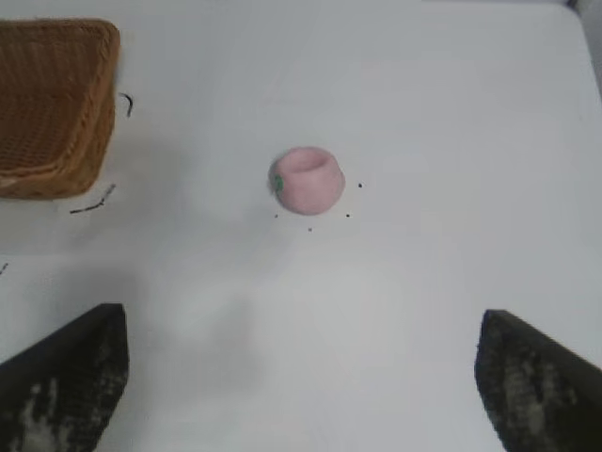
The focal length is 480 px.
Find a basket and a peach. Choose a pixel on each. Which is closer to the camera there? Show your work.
Basket: at (57, 113), depth: about 49.3 cm
Peach: at (308, 180), depth: about 40.1 cm
Comparison: 40.1 < 49.3
Answer: peach
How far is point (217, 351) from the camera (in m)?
0.379
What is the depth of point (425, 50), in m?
0.515
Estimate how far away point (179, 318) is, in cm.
39.2
